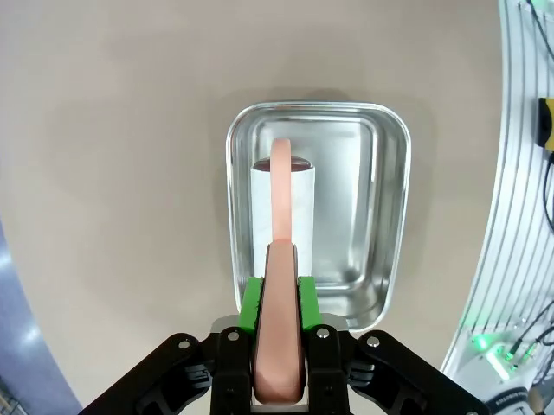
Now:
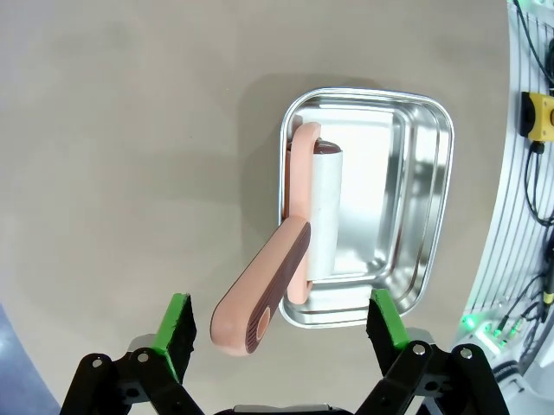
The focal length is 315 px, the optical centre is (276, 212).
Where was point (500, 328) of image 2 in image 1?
[512, 352]
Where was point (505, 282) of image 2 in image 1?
[521, 302]
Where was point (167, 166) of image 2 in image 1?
[152, 173]
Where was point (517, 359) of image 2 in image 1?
[527, 386]
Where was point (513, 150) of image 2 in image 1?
[530, 161]
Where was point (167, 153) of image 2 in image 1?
[152, 162]
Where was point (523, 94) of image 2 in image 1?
[540, 100]
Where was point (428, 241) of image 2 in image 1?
[391, 254]
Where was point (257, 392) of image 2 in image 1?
hidden
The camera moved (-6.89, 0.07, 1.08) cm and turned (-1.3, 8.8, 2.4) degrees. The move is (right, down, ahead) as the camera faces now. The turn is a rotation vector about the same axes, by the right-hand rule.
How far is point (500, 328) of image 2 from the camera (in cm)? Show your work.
Match in image 1: (512, 352)
Lens distortion: too large to triangulate
Depth by eye ≈ 50.3 cm
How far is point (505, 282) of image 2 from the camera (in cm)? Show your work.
Match in image 1: (521, 302)
Lens distortion: too large to triangulate
Depth by eye ≈ 52.1 cm
